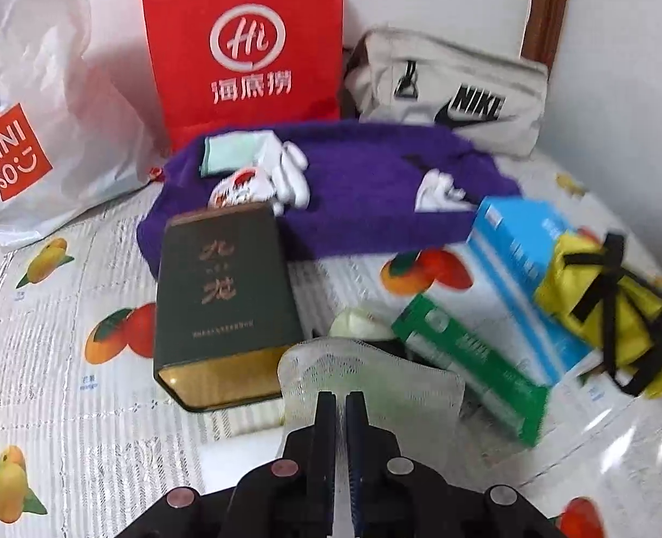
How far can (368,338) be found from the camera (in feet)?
0.641

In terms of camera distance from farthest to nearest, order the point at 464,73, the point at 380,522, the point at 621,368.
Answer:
the point at 464,73
the point at 621,368
the point at 380,522

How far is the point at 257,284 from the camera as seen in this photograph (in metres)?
0.173

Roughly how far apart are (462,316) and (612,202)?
1.904ft

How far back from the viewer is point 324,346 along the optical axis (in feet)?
0.469

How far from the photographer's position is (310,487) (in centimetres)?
6.7

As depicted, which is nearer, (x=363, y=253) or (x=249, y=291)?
(x=249, y=291)

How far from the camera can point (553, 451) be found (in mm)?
161

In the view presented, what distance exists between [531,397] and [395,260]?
6.11 inches

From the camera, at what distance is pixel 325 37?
1.084ft

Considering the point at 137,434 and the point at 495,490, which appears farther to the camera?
the point at 137,434

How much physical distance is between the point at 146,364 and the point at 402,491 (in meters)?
0.202

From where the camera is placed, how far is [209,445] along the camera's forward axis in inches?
6.57

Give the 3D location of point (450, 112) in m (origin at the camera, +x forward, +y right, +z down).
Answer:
(0.416, 0.165, -0.228)

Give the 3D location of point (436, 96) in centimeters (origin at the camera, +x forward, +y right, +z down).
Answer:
(40.6, 14.3, -24.7)

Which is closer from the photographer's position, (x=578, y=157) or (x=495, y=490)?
(x=495, y=490)

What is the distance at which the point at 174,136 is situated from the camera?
1.216 feet

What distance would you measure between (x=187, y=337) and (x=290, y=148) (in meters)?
0.269

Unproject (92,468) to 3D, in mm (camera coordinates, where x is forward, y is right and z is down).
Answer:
(143, -157, 120)

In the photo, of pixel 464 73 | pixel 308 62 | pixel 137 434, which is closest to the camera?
pixel 137 434

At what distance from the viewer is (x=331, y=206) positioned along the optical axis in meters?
0.319

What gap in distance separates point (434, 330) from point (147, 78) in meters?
0.497

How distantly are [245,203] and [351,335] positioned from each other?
115 millimetres
